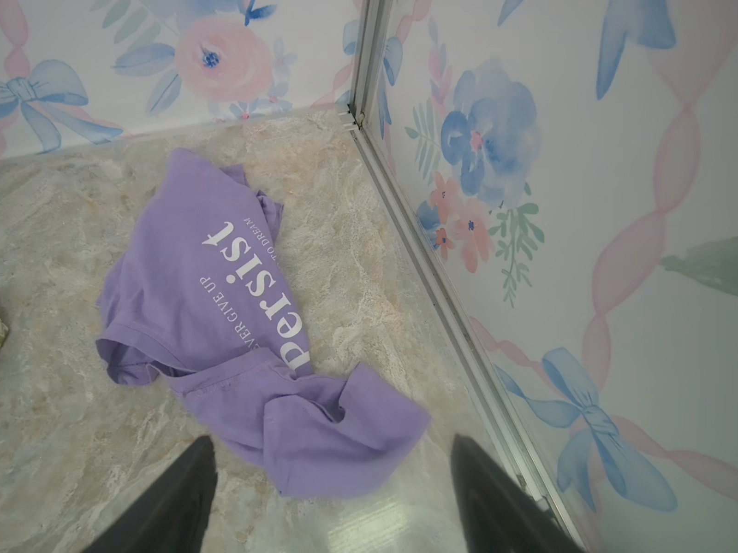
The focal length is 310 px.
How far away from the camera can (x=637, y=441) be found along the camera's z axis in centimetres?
30.5

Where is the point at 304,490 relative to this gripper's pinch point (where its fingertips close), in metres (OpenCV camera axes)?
(-0.055, 0.155, 0.219)

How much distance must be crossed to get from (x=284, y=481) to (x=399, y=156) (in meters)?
0.49

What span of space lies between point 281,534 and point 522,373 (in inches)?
12.92

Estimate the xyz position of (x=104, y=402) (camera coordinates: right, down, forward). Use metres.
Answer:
(-0.292, 0.131, 0.310)

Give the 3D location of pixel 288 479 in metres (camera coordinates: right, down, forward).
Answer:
(-0.083, 0.193, 0.307)

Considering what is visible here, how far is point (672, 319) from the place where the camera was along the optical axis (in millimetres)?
257

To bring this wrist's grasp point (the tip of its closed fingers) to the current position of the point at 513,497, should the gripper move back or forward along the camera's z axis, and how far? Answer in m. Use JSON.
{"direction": "back", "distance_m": 0.023}

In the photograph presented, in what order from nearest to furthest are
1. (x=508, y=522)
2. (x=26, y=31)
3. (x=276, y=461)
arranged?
(x=508, y=522) → (x=276, y=461) → (x=26, y=31)

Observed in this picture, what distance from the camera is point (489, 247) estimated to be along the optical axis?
0.41 metres

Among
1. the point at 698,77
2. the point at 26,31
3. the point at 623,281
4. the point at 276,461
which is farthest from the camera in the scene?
the point at 26,31

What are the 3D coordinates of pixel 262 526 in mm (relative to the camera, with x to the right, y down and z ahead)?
(-109, 236, 302)

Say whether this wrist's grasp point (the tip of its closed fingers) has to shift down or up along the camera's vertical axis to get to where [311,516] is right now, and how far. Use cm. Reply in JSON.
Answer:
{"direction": "down", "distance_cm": 18.1}

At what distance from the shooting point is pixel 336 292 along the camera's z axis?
41.8 cm

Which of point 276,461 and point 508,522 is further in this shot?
point 276,461

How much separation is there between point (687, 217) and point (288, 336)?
0.36 metres

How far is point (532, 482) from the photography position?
0.38 m

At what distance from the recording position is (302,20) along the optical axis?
461 millimetres

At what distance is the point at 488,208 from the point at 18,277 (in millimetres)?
593

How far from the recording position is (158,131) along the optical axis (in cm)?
48.6

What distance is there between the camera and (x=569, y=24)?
26.8 cm

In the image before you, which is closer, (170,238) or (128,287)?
(128,287)

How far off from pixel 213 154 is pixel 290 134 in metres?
0.13

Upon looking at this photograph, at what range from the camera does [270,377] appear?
0.33 metres

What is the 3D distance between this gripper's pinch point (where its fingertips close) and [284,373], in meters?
0.26

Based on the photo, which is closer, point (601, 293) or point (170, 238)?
point (601, 293)

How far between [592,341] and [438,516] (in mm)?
226
